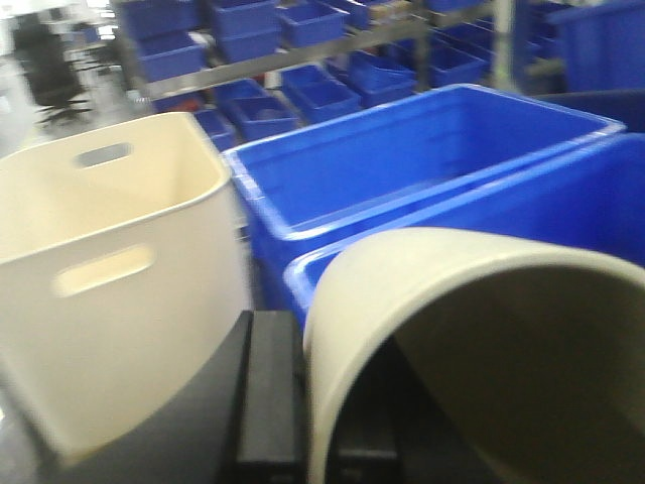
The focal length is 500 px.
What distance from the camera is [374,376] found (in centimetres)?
9.4

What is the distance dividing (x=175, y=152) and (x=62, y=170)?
15.5 cm

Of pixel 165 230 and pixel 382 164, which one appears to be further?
pixel 382 164

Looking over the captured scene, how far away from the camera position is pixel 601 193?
0.55 meters

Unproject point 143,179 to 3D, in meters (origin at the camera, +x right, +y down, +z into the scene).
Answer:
(-0.250, -0.061, 0.739)

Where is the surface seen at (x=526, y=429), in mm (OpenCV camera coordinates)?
(62, 61, 147)

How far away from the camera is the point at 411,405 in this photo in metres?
0.08

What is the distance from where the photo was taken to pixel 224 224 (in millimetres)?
463

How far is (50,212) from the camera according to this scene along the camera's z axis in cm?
70.2

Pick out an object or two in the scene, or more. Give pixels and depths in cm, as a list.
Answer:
- cream cup [453, 272]: 8.3 cm

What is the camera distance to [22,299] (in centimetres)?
40.7

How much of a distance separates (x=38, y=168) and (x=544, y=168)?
0.64 meters

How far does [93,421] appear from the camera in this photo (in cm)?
48.9

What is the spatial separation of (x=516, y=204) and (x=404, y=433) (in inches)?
18.59

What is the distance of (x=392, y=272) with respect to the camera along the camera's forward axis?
0.334ft

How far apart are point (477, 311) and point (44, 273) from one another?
36.4 centimetres

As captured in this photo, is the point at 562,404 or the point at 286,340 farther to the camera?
the point at 562,404
